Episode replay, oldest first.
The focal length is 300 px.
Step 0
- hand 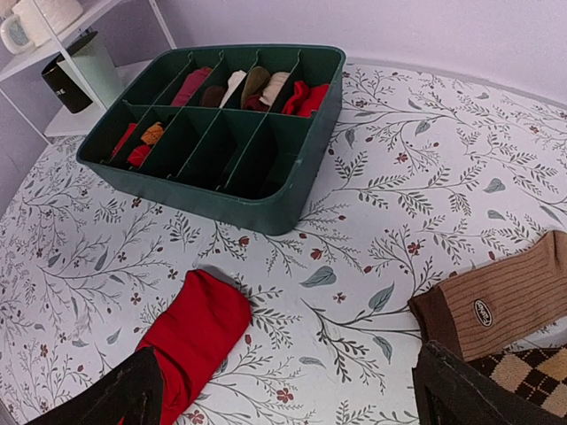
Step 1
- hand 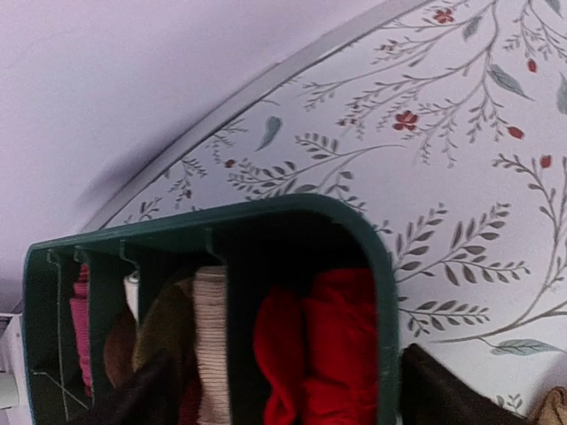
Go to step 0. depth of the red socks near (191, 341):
0.26 m
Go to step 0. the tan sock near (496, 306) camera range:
0.22 m
